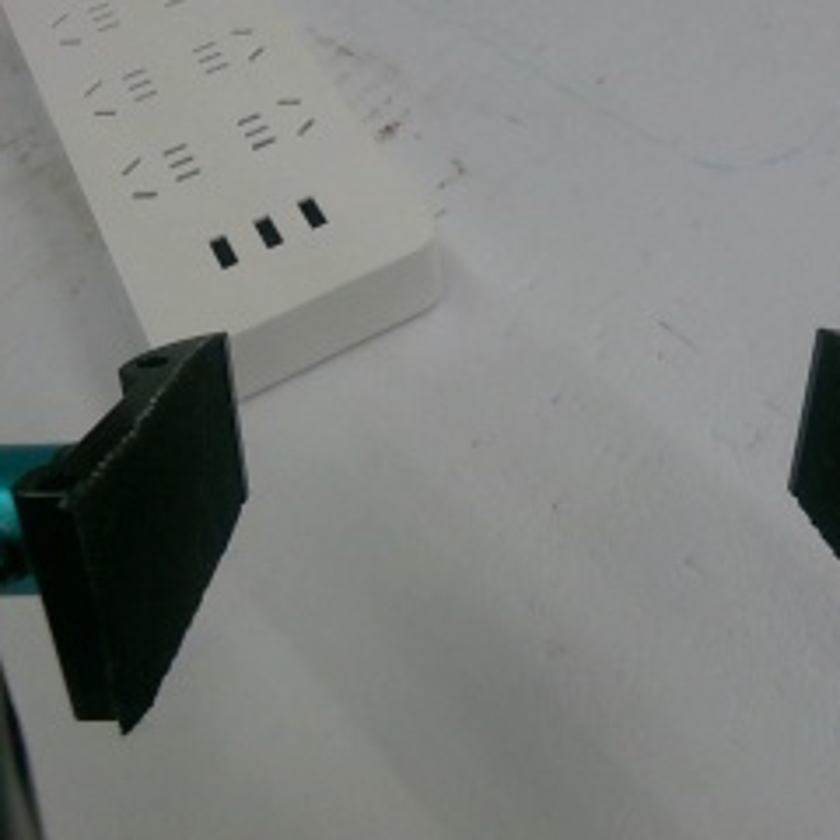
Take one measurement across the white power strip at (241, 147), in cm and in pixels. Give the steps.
Real span ~ 8.3 cm
Endpoints: (96, 211), (342, 103)
Span in the image = sqrt((342 - 96)**2 + (211 - 103)**2) = 269 px
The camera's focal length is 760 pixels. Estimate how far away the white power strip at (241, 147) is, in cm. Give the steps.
Depth = focal length * real span / span in the image = 760 * 8.3 / 269 = 23.4 cm
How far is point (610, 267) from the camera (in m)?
0.245
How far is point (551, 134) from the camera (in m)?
0.274
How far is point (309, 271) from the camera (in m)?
0.212
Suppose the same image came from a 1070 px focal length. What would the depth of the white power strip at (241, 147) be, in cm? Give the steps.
Depth = focal length * real span / span in the image = 1070 * 8.3 / 269 = 33.0 cm
